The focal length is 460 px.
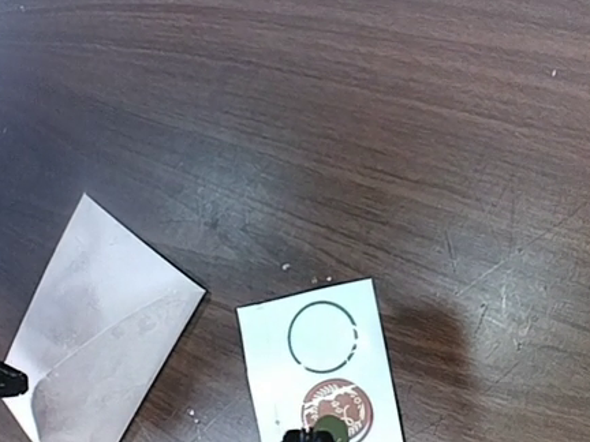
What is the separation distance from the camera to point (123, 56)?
11.66 inches

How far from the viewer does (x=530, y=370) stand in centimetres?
17.1

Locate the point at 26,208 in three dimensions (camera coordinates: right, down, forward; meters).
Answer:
(-0.194, -0.008, 0.297)

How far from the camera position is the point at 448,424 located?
0.583 ft

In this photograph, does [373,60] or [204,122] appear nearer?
[373,60]

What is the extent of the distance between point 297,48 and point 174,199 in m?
0.109

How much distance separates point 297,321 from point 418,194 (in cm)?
8.0

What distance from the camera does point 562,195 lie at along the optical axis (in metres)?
0.182

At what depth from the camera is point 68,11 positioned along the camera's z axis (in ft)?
1.120

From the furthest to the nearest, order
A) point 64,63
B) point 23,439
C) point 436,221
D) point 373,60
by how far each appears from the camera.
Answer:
point 64,63 → point 23,439 → point 373,60 → point 436,221

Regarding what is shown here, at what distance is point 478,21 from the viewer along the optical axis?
214mm

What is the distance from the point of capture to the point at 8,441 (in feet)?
0.853

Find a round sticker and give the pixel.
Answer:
[333, 430]

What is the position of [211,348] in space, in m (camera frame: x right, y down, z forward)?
(-0.042, 0.064, 0.223)

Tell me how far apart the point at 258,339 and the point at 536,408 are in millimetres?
130

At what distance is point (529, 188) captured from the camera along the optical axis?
0.188 m

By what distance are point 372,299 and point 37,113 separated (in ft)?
0.946

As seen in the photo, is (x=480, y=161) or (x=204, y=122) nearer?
(x=480, y=161)
